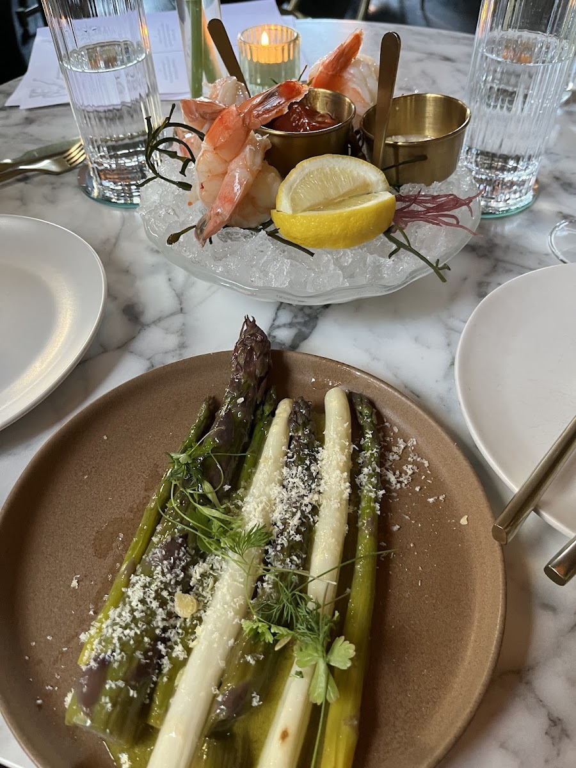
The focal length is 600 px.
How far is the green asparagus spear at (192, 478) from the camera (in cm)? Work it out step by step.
Opposite edges: (254, 320), (98, 736)
True size parallel to the image plane ≈ 22.2 cm
Apparent size = sqrt((254 - 98)^2 + (736 - 320)^2) = 444 px
Distance = focal length * true size / apparent size = 600 * 22.2 / 444 = 30.0 cm
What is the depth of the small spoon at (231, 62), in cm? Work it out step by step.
Opposite edges: (217, 18), (248, 96)
True size parallel to the image plane ≈ 6.9 cm
Apparent size = sqrt((248 - 217)^2 + (96 - 18)^2) = 84 px
Distance = focal length * true size / apparent size = 600 * 6.9 / 84 = 49.3 cm
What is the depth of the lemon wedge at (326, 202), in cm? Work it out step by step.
Opposite edges: (271, 212), (395, 211)
True size parallel to the image plane ≈ 8.7 cm
Apparent size = sqrt((395 - 271)^2 + (212 - 211)^2) = 124 px
Distance = focal length * true size / apparent size = 600 * 8.7 / 124 = 42.1 cm
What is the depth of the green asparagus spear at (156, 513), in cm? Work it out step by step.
Opposite edges: (214, 396), (78, 663)
True size parallel to the image plane ≈ 16.3 cm
Apparent size = sqrt((214 - 78)^2 + (663 - 396)^2) = 300 px
Distance = focal length * true size / apparent size = 600 * 16.3 / 300 = 32.6 cm
